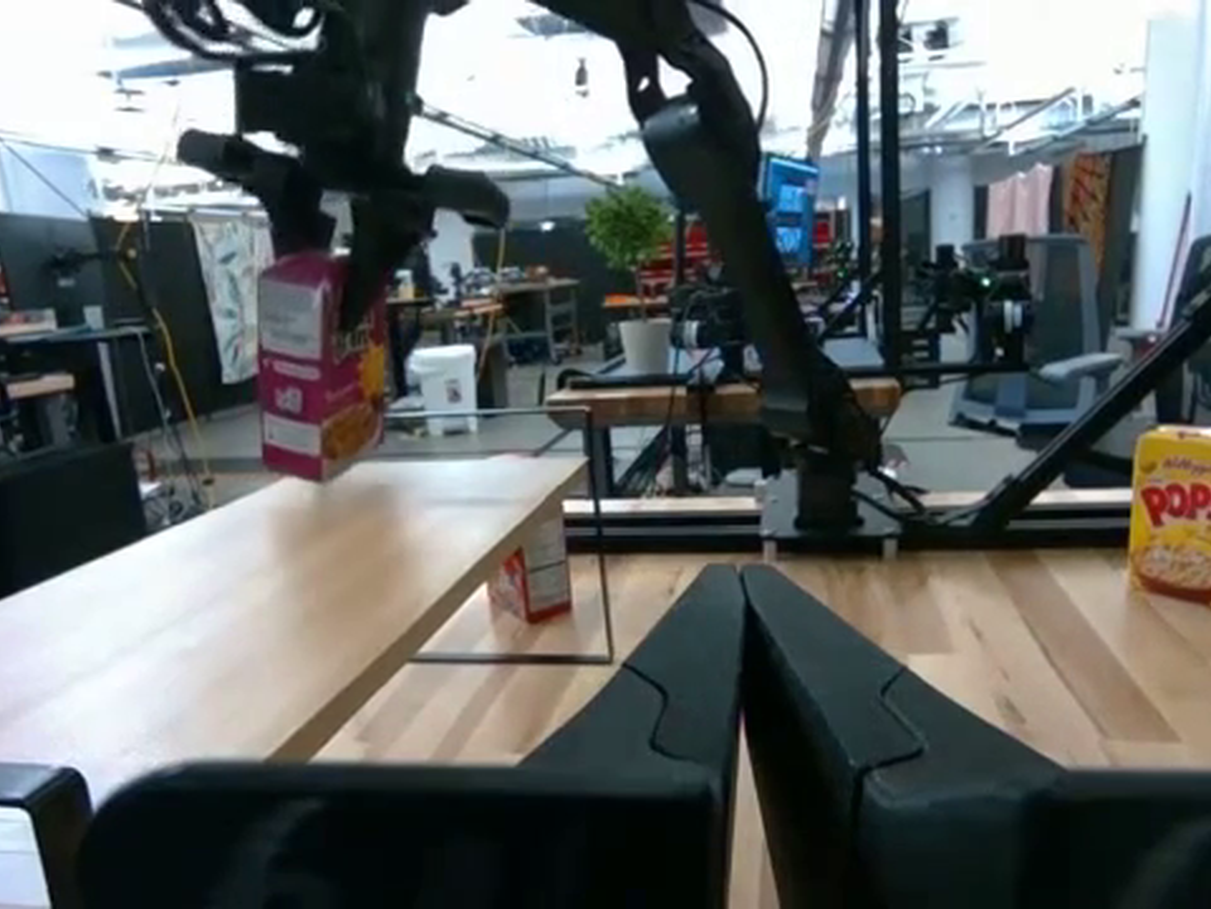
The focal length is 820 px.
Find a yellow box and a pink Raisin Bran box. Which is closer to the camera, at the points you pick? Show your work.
Yellow box: at (1197, 470), depth ≈ 59.0 cm
Pink Raisin Bran box: at (321, 357), depth ≈ 45.2 cm
Comparison: 45.2 < 59.0
Answer: pink Raisin Bran box
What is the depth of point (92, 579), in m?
0.361
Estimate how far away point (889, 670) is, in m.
0.074
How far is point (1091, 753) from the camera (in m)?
0.437
